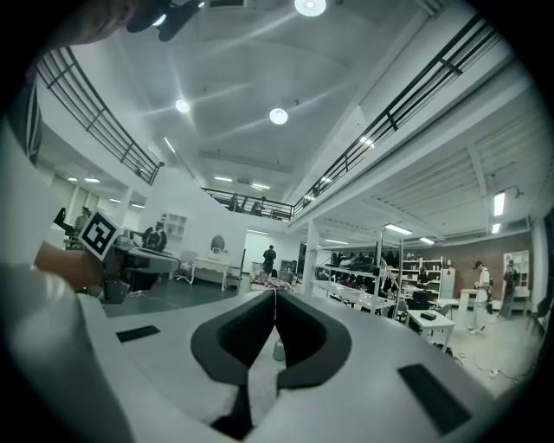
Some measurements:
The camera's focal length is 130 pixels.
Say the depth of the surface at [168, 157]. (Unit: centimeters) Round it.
The estimated depth of the surface at [168, 157] from the camera is 491 cm.

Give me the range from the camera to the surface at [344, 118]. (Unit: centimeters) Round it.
The surface at [344, 118] is at a depth of 285 cm.

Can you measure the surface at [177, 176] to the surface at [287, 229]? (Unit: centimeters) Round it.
A string stretched from the surface at [177, 176] to the surface at [287, 229] would measure 502 cm.

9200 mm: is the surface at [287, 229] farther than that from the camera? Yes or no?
no

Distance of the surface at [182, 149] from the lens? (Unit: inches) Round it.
The z-distance from the camera to the surface at [182, 149] is 199 in.

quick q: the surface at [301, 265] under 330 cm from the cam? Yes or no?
no

